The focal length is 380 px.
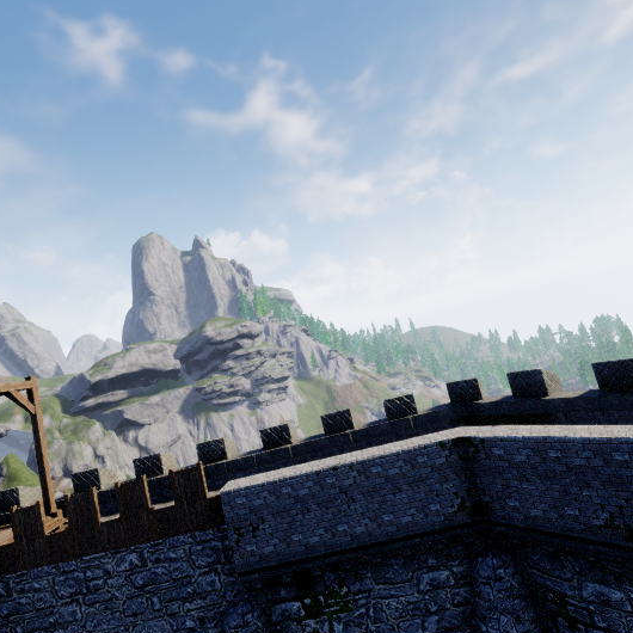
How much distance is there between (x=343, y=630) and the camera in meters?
12.8

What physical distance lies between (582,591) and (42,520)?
17353 mm

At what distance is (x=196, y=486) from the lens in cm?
1359

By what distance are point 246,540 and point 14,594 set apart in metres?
8.72

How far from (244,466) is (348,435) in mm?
4733

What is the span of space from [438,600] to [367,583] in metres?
2.33

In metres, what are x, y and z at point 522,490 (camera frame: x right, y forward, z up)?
(5.93, 10.88, -5.01)

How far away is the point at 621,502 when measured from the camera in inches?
357

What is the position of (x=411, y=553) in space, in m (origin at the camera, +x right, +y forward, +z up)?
(3.06, 12.30, -7.59)

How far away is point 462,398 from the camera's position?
16.4 m

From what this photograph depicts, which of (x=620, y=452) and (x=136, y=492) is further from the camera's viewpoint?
(x=136, y=492)

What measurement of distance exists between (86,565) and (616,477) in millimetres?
16681

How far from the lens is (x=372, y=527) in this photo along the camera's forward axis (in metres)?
12.4

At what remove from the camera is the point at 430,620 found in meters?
12.4

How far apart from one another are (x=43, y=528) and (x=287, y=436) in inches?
360

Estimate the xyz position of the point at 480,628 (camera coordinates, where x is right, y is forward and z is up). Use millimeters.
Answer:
(5017, 11703, -9509)

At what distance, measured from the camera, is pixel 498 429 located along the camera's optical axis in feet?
38.8

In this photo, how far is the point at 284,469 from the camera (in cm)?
1353

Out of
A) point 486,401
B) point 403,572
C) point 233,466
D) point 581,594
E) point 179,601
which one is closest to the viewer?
point 581,594

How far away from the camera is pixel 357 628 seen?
1271 cm

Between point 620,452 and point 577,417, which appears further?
point 577,417

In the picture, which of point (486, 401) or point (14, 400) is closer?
point (486, 401)

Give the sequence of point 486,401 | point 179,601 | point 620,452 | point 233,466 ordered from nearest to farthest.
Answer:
point 620,452 < point 179,601 < point 486,401 < point 233,466
